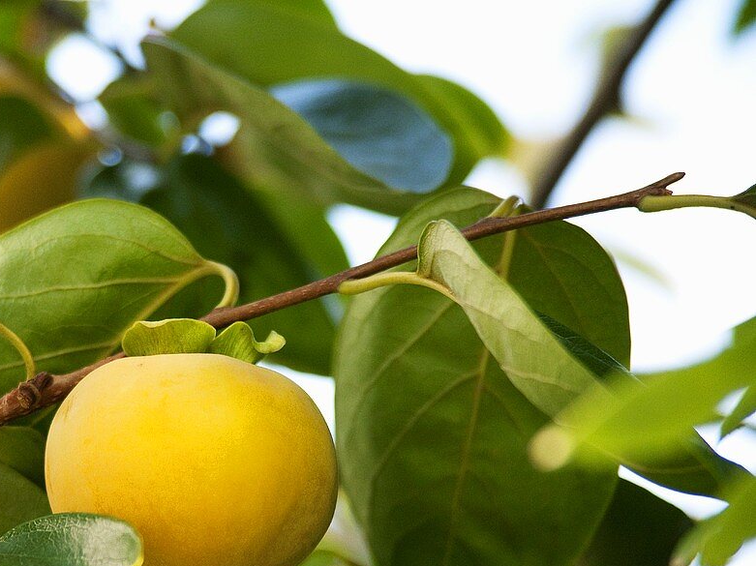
Estimate depth: the yellow persimmon at (197,470). Roughly is fine. Answer in a sentence. Relative to the camera, the yellow persimmon at (197,470) sits at a depth of 343 millimeters.
Estimate the camera's range to the green leaf at (469,422). Roughly is fine. Answer in a sentence. The green leaf at (469,422) is at a depth of 463 millimeters.
